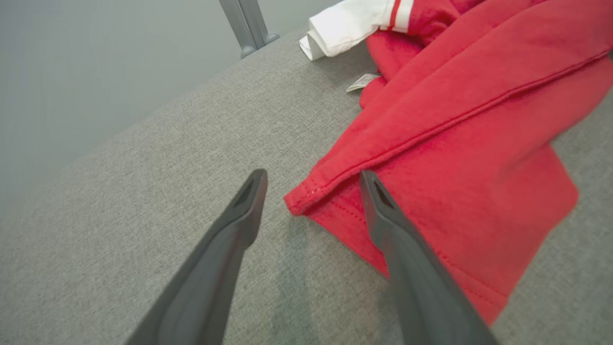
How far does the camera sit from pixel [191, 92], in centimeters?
25.1
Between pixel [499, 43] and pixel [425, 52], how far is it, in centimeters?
3.8
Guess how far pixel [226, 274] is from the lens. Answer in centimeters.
6.6
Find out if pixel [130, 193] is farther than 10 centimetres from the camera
yes
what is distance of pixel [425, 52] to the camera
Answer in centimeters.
13.2
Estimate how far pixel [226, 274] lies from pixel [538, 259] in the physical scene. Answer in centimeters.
13.2
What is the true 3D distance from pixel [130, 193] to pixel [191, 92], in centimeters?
12.7
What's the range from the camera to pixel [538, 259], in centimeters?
9.9
